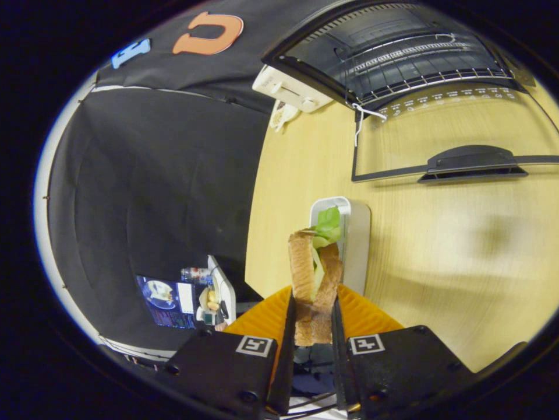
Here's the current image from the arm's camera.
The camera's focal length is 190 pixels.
Estimate how far from the lens the white power strip at (285, 90) is. In centimeters, please. approx. 27.8 cm
What distance separates the white tray at (352, 233) from the camera (centimeters)? approx. 17.8 cm
Pixel (163, 252) and the white tray at (352, 233): distance (centimeters)? approx. 92.1 cm
Not the pixel distance, the real one: how far is the white power strip at (285, 90) from the wooden table at (460, 251) (centimeters)? approx. 37.8 cm
Compute the depth of pixel (414, 311) in camera coordinates. In centimeters, please. approx. 12.2 cm
